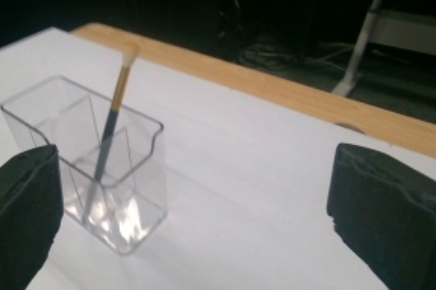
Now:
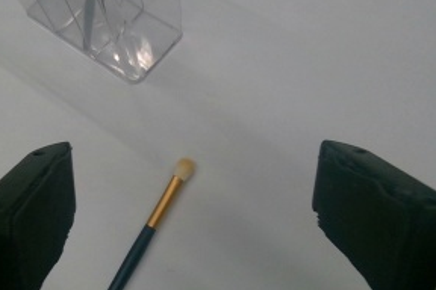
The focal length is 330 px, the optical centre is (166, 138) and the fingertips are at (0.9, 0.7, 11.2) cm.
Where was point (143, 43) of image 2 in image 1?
[134, 219]
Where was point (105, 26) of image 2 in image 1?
[104, 207]
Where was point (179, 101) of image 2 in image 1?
[163, 274]
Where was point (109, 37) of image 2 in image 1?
[105, 212]
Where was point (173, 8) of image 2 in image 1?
[160, 191]
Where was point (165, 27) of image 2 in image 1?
[153, 207]
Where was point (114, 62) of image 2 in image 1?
[108, 235]
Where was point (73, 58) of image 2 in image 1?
[72, 230]
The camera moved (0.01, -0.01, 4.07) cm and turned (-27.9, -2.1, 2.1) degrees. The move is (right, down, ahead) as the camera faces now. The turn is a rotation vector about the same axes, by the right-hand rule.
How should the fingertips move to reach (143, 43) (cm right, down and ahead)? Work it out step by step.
In image 1: (134, 219)
Lens distortion: small, but the parallax is too slight for a reliable depth
Estimated depth ≈ 21.2 cm
Right of the camera = (x − centre x) × depth ÷ focal length = (143 − 166) × 21.2 ÷ 330 = -1.5 cm
Down from the camera = (y − centre y) × depth ÷ focal length = (43 − 138) × 21.2 ÷ 330 = -6.1 cm
Offset = (right, down, depth) − fingertips = (-1.5, -6.1, 21.2) − (0.9, 0.7, 11.2) = (-2.4, -6.8, 10.0) cm
Between the fingers? no
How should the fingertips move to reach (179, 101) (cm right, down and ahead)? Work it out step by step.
In image 1: (163, 274)
Lens distortion: small
Without the rotation = (163, 274) rotated by (27.9, 2.1, -2.1) degrees = (177, 106)
Disparity in y = 106 − 101 = 5 px, too small to triangulate
Estimated depth ≈ 23.2 cm
Right of the camera = (x − centre x) × depth ÷ focal length = (179 − 166) × 23.2 ÷ 330 = 0.9 cm
Down from the camera = (y − centre y) × depth ÷ focal length = (101 − 138) × 23.2 ÷ 330 = -2.6 cm
Offset = (right, down, depth) − fingertips = (0.9, -2.6, 23.2) − (0.9, 0.7, 11.2) = (0.0, -3.3, 12.0) cm
Between the fingers? no
